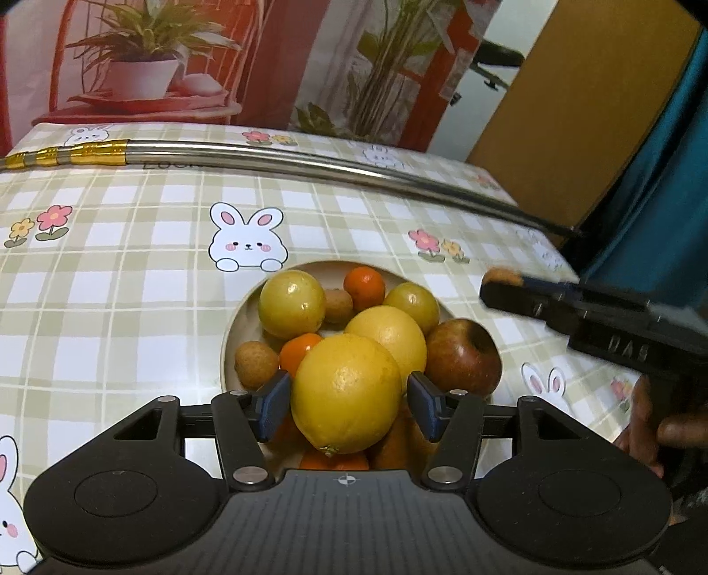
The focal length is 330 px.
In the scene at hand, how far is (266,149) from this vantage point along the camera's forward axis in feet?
1.161

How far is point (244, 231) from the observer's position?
29.6cm

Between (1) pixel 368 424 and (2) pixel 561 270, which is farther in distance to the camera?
(2) pixel 561 270

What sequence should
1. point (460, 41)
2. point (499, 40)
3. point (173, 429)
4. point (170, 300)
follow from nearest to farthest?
1. point (173, 429)
2. point (170, 300)
3. point (460, 41)
4. point (499, 40)

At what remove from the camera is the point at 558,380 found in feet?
1.030

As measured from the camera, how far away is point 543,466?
0.056m

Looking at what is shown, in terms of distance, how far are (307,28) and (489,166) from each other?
51.2 cm

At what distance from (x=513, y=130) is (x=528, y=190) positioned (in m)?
0.144

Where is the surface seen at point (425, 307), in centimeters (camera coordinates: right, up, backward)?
(5.8, -0.6, -24.4)

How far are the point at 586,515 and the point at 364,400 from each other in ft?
0.351

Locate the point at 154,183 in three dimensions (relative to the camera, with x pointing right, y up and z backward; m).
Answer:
(-0.208, 0.124, -0.296)

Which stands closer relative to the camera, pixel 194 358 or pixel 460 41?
pixel 194 358

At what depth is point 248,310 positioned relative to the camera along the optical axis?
8.43 inches

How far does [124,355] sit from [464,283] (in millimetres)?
338

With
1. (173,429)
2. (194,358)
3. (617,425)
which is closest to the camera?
(173,429)

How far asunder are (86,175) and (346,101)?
1.891 feet

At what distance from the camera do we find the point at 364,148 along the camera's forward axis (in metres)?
0.520

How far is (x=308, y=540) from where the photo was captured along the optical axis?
1.69 inches

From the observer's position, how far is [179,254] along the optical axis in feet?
0.830

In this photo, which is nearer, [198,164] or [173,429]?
[173,429]

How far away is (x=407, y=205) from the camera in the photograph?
0.429 metres

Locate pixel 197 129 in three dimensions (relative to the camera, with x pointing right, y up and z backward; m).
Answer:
(-0.220, 0.248, -0.400)

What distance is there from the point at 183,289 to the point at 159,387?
0.270 feet
